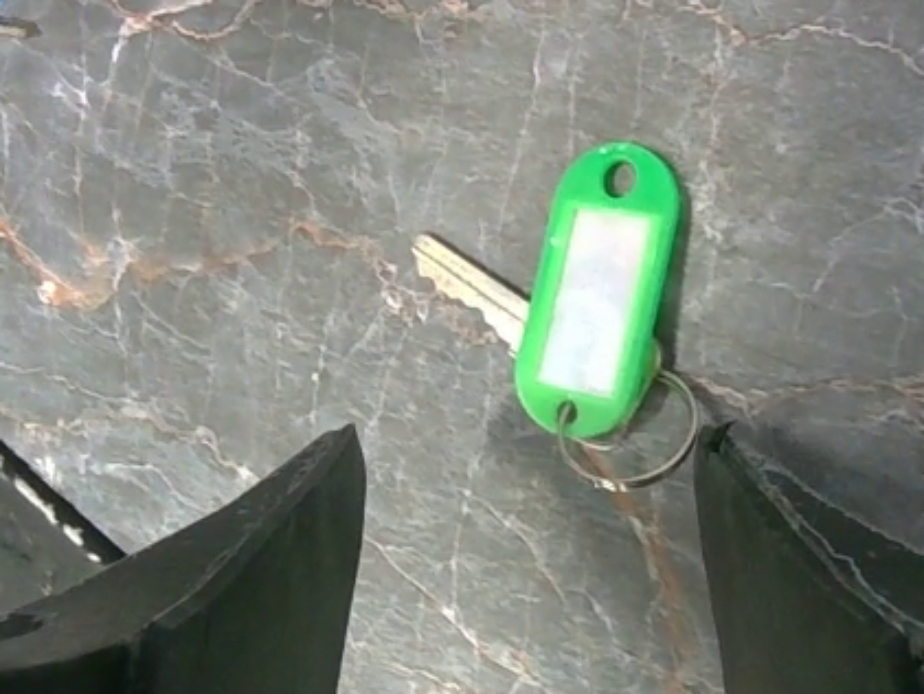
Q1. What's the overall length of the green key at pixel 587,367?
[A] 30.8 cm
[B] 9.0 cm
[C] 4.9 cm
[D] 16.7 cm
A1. [C]

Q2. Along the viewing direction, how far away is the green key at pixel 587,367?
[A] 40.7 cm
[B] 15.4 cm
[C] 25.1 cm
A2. [B]

